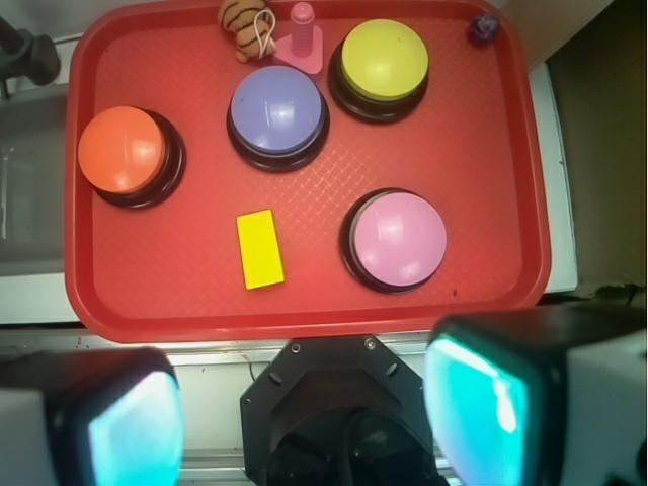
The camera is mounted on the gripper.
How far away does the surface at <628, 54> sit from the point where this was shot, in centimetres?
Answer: 20.8 cm
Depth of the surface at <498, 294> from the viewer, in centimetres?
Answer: 28.9 cm
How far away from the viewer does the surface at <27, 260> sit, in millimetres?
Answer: 281 mm
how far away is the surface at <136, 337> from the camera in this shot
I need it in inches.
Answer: 10.5 in
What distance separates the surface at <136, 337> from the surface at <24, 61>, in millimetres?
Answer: 266 mm
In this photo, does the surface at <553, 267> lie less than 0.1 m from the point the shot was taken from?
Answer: no
